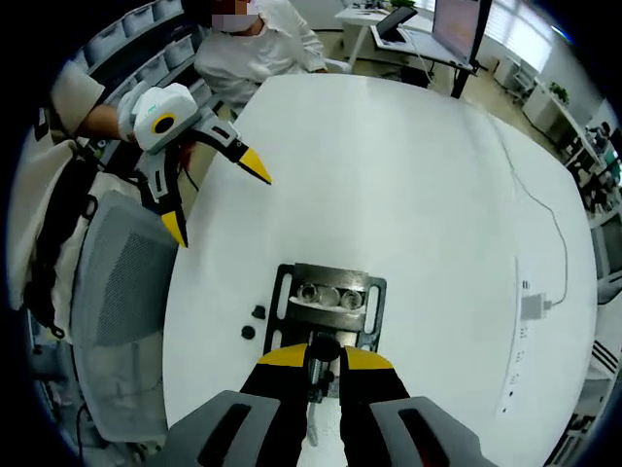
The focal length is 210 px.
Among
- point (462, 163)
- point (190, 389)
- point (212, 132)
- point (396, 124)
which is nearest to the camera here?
point (212, 132)

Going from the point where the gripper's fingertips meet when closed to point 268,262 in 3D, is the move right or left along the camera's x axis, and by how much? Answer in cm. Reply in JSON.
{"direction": "left", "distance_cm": 7.2}

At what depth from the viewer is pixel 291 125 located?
33.5cm

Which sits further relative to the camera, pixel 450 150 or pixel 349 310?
pixel 450 150

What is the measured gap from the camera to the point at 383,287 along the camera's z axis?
23.8cm

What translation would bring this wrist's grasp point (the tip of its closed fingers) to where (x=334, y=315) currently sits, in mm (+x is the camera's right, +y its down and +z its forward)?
(10, 5, 71)

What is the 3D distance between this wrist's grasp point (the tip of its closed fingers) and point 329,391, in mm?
115

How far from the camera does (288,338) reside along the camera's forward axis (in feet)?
0.691

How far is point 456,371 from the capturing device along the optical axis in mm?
204

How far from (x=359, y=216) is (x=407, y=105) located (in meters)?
0.314

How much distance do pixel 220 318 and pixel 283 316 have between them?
91 mm

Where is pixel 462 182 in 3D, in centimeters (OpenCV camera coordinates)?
(24.6, -11.4, 28.4)

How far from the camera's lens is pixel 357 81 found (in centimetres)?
38.2

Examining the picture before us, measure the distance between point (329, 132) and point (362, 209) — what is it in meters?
0.163

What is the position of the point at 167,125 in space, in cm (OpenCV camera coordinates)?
(-15.4, -12.3, 13.7)

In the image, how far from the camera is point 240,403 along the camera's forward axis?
0.048m

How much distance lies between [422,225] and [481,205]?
13.9cm

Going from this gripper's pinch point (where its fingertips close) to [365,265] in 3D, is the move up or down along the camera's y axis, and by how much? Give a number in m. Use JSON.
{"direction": "up", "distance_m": 0.040}

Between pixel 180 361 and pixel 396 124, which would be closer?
pixel 180 361

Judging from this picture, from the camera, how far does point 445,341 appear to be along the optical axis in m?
0.219

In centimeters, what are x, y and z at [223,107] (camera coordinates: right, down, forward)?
(-90.4, -130.2, 142.5)

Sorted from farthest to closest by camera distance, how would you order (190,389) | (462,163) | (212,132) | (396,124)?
(396,124)
(462,163)
(190,389)
(212,132)

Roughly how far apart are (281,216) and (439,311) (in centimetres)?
25.2

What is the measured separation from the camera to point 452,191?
280mm

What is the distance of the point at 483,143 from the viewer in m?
0.313

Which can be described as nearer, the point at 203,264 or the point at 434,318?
the point at 434,318

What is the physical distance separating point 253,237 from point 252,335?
13.0 centimetres
